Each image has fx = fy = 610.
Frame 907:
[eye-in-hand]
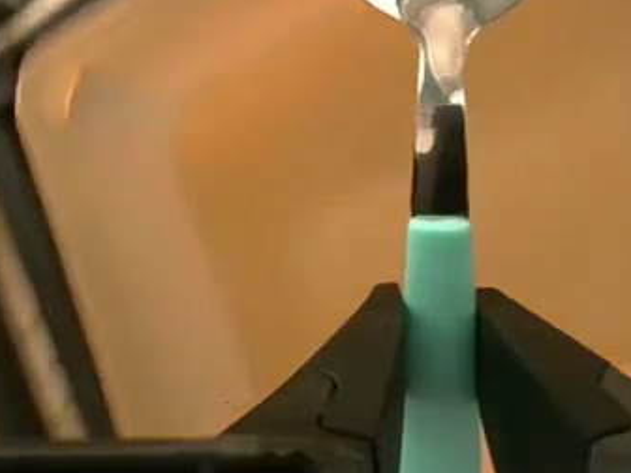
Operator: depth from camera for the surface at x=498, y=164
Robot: 0.22m
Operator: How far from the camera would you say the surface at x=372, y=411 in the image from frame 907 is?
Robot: 0.06m
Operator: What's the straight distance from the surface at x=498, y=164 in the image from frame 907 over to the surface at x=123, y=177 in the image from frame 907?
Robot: 0.15m
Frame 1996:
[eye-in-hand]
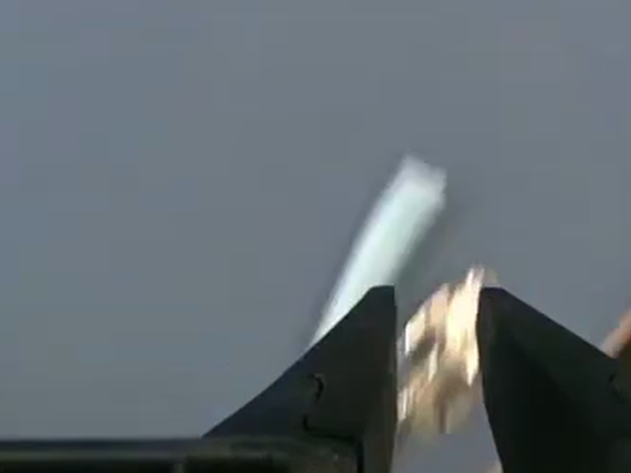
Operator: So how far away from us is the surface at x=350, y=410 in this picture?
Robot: 0.06m
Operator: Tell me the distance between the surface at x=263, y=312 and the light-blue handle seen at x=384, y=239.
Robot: 0.05m
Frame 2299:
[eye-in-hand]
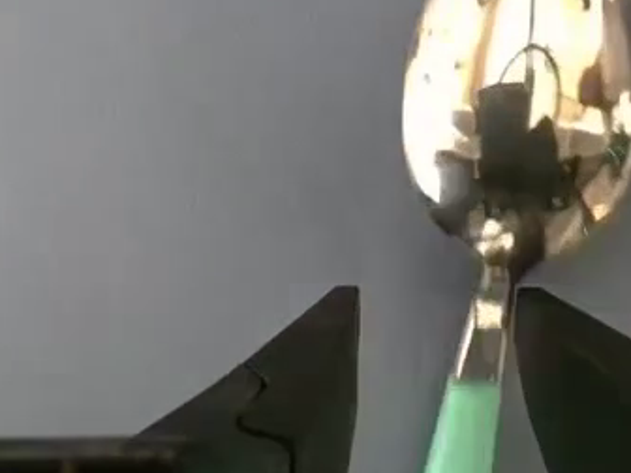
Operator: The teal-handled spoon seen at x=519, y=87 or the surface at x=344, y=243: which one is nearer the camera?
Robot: The teal-handled spoon seen at x=519, y=87
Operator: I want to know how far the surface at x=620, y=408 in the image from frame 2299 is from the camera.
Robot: 0.07m
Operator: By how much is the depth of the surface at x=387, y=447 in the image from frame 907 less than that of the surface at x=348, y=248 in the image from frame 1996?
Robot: 0.14m
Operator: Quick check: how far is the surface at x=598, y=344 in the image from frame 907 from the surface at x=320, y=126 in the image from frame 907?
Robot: 0.14m
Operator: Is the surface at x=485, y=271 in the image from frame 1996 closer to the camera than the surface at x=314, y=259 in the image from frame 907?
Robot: Yes
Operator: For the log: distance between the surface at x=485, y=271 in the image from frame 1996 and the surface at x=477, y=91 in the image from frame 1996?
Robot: 0.06m
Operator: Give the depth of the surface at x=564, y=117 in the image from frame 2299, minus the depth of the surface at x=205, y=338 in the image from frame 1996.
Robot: -0.12m
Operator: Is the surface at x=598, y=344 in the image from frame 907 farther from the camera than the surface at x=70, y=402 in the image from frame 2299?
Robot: Yes
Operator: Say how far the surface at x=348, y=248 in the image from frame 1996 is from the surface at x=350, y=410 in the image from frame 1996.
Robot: 0.14m
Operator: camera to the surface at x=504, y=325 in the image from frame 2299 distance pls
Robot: 0.11m
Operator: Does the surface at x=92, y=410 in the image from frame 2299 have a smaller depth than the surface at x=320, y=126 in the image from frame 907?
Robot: Yes
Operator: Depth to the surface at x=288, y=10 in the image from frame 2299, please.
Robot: 0.10m
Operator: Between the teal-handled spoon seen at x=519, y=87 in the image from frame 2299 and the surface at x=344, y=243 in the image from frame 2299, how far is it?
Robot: 0.05m
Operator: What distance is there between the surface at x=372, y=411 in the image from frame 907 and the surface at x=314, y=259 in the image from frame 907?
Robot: 0.19m
